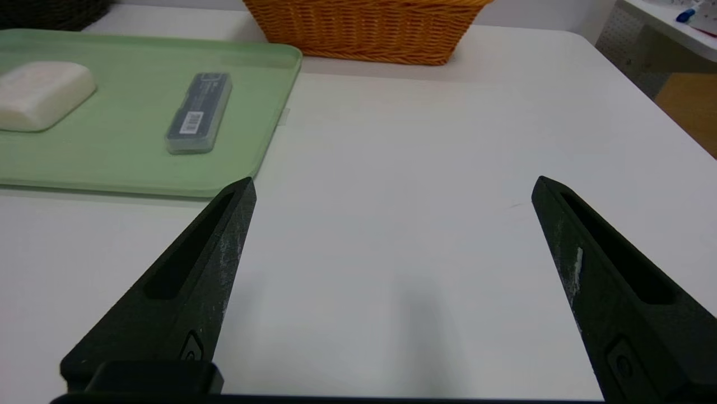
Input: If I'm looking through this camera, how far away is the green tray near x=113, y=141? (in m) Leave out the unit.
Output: 0.311
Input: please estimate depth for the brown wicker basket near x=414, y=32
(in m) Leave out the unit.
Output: 0.411
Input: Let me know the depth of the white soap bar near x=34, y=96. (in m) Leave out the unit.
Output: 0.307
